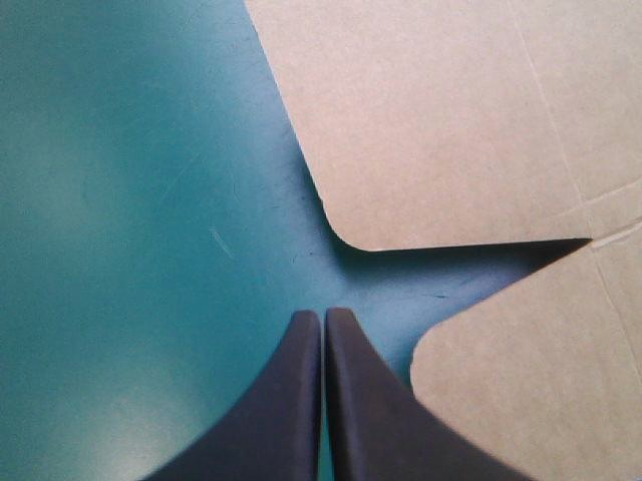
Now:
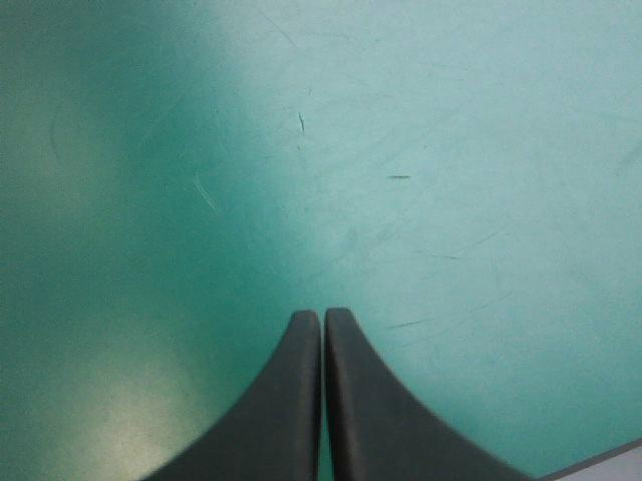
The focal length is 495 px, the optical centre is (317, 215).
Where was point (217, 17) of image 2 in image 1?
[230, 82]
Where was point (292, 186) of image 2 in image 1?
[298, 233]
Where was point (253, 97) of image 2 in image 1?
[263, 153]
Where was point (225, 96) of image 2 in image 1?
[238, 153]
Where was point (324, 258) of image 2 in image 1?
[327, 297]
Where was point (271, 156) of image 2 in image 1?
[279, 206]
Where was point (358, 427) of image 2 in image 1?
on the gripper
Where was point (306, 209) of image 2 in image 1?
[311, 254]
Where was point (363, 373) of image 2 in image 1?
on the gripper
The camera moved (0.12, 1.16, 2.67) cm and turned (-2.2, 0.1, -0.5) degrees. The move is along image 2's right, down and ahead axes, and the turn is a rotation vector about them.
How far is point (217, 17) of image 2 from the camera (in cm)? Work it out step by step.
In image 1: (230, 82)
Lens distortion: small
Corrected for the turn = (230, 82) rotated by (2.2, -0.1, 0.5) degrees = (229, 61)
Disparity in y = 61 - 17 = 44 px
Pixels from centre = 61 - 215 = -154 px
Depth = (focal length * move down - pixels from centre * move ahead) / disparity = (495 * 1.16 - (-154) * 2.67) / 44 = (574.2 - (-411.18)) / 44 = 985.38 / 44 = 22.4 cm
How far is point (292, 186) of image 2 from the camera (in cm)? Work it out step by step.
In image 1: (298, 233)
Lens distortion: small
Corrected for the turn = (298, 233) rotated by (2.2, -0.1, 0.5) degrees = (297, 214)
Disparity in y = 214 - 186 = 28 px
Pixels from centre = 214 - 215 = -1 px
Depth = (focal length * move down - pixels from centre * move ahead) / disparity = (495 * 1.16 - (-1) * 2.67) / 28 = (574.2 - (-2.67)) / 28 = 576.87 / 28 = 20.6 cm
